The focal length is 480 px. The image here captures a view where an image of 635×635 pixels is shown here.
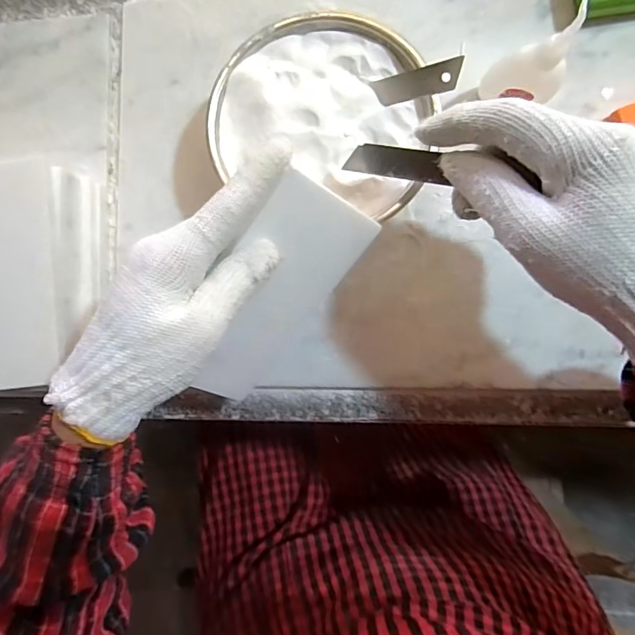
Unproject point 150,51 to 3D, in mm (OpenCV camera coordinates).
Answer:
(-134, -213, 346)

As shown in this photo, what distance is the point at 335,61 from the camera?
300mm

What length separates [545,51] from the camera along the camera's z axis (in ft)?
0.894

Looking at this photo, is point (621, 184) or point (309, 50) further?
point (309, 50)

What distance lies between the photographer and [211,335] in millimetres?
234

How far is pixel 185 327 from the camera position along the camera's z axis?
8.85 inches

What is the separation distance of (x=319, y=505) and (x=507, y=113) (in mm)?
391

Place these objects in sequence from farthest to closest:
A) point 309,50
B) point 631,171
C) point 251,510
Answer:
point 251,510 > point 309,50 > point 631,171

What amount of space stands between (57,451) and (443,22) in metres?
0.378

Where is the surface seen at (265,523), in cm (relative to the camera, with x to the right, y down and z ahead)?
(-5.4, 19.2, 48.8)

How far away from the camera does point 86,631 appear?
26.1 cm

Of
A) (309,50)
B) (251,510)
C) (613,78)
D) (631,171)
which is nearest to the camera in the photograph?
(631,171)

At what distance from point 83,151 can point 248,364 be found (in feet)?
0.709

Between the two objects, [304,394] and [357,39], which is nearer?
[357,39]

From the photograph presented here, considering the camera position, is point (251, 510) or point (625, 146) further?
point (251, 510)

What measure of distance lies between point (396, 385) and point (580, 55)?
0.276 meters

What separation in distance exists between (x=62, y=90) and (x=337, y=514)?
0.459 m

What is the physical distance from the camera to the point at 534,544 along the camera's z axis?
19.78 inches

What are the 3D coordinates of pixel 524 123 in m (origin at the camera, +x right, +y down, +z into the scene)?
(0.093, -0.089, 0.219)

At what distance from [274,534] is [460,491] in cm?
19.7

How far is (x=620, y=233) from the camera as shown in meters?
0.208

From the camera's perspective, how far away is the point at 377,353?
1.170ft

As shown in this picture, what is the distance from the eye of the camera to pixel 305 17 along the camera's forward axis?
0.295 metres
